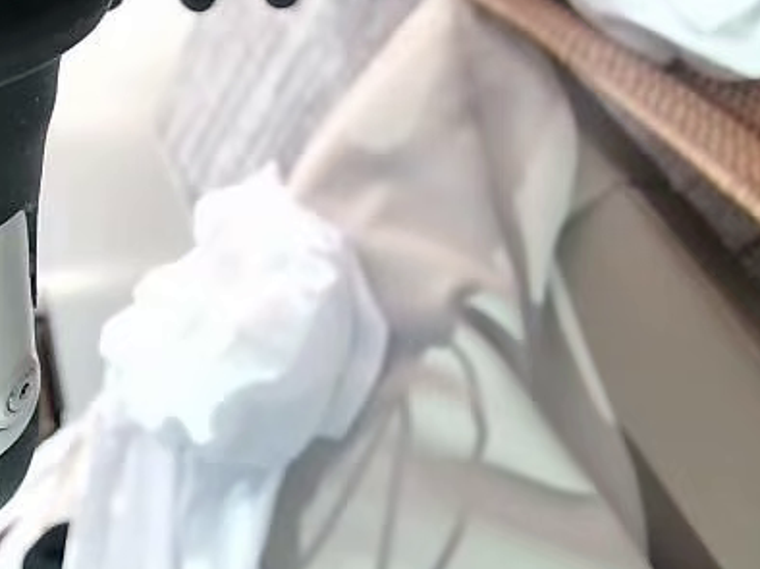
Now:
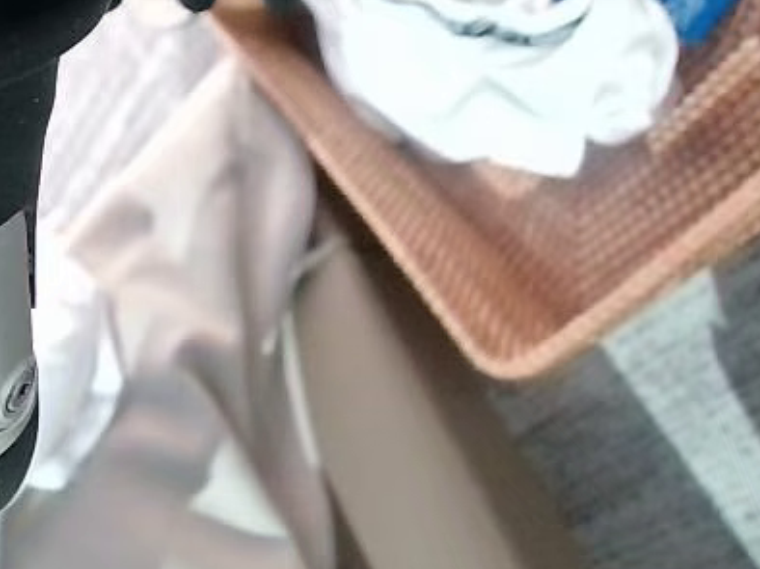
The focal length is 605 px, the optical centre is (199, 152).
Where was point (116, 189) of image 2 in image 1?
[338, 134]
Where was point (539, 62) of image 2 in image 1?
out of view
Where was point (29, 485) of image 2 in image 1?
[302, 436]
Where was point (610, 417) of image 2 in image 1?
out of view
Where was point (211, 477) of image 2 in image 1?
[502, 432]
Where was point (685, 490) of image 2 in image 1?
out of view
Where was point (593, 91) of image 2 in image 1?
out of view
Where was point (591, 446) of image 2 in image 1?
out of view
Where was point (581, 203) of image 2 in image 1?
out of view
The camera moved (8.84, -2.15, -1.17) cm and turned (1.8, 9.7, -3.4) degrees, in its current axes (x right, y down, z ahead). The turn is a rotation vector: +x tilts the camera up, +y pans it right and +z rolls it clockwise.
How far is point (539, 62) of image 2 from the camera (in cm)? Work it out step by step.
Match in image 1: out of view, so can't triangulate
Depth ≈ 36.9 cm
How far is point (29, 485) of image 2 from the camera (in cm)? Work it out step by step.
Match in image 1: (302, 436)
Lens distortion: small
Corrected for the turn = (302, 436) rotated by (-1.8, -9.7, 3.4) degrees = (182, 459)
Shift in x = 182 - 29 = 153 px
Pixels from centre = 182 - 199 = -17 px
Depth = (focal length × move right - pixels from centre × move ahead) / shift = (605 × 8.84 - (-17) × (-1.17)) / 153 = (5348.2 - 19.89) / 153 = 5328.31 / 153 = 34.8 cm
